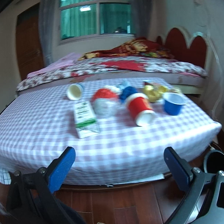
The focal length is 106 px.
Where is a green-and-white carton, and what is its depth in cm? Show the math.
Position in the image: (85, 118)
Opposite edges: (74, 122), (96, 116)
Apparent size = √((96 - 74)² + (122 - 116)²) = 23 px
Actual size ≈ 5.8 cm
Distance from the camera = focal length · actual size / apparent size = 106 · 5.8 / 23 = 26.7 cm
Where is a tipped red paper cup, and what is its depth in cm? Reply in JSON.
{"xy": [140, 110], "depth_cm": 26.6}
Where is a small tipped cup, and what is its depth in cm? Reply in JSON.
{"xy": [75, 91], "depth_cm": 42.5}
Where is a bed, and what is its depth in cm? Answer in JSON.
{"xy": [139, 69], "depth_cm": 69.7}
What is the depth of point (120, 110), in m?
0.35
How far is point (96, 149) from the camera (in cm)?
23.2
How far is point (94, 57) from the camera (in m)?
1.26
